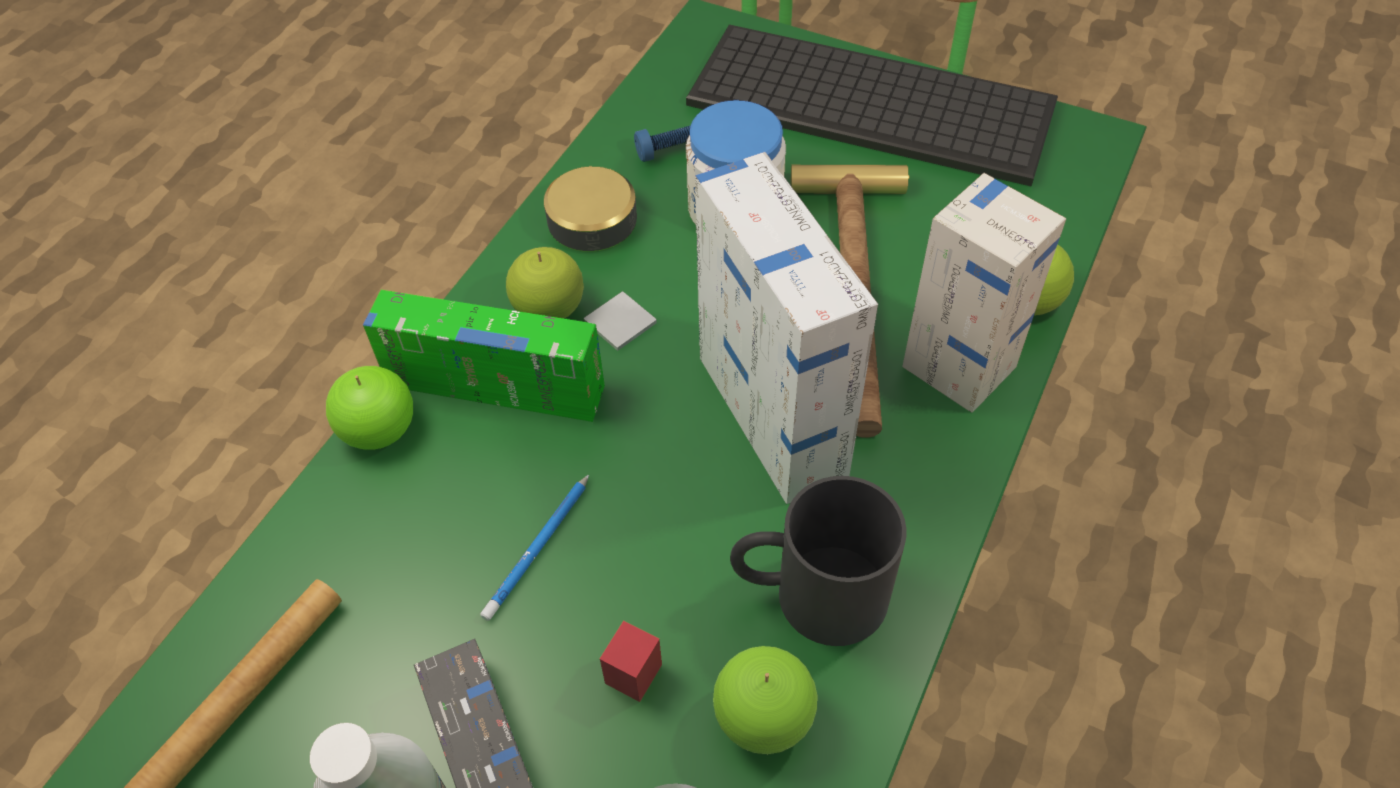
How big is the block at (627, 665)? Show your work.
Physical size ≈ 4.6 cm
Edge pixels: (615, 688), (647, 633)
Apparent size = √((647 − 615)² + (688 − 633)²) = 64 px
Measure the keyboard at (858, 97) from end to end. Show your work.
Physical size ≈ 35.5 cm
Edge pixels: (707, 62), (1044, 141)
Apparent size = √((1044 − 707)² + (141 − 62)²) = 346 px
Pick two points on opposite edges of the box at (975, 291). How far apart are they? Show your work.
Physical size ≈ 9.6 cm
Edge pixels: (922, 273), (1034, 311)
Apparent size = √((1034 − 922)² + (311 − 273)²) = 118 px
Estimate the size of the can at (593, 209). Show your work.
Physical size ≈ 8.3 cm
Edge pixels: (545, 209), (635, 209)
Apparent size = 635 − 545 = 90 px
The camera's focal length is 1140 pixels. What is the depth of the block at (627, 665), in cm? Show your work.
Distance from the camera = focal length × physical size / apparent size = 1140 × 4.6 / 64 = 81.9 cm
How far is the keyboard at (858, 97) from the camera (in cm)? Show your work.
Distance from the camera = focal length × physical size / apparent size = 1140 × 35.5 / 346 = 117.0 cm
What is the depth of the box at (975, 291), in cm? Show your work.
Distance from the camera = focal length × physical size / apparent size = 1140 × 9.6 / 118 = 92.7 cm
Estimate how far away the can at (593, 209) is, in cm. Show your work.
Distance from the camera = focal length × physical size / apparent size = 1140 × 8.3 / 90 = 105.1 cm
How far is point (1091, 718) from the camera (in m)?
1.63
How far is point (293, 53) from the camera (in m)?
2.56
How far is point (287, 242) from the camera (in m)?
2.21
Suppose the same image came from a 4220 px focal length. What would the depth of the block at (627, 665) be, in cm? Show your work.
Distance from the camera = focal length × physical size / apparent size = 4220 × 4.6 / 64 = 303.3 cm
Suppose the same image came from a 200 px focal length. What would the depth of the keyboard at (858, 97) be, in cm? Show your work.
Distance from the camera = focal length × physical size / apparent size = 200 × 35.5 / 346 = 20.5 cm
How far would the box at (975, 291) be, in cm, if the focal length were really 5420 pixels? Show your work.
Distance from the camera = focal length × physical size / apparent size = 5420 × 9.6 / 118 = 440.9 cm
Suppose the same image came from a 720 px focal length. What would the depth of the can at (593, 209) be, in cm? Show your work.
Distance from the camera = focal length × physical size / apparent size = 720 × 8.3 / 90 = 66.4 cm
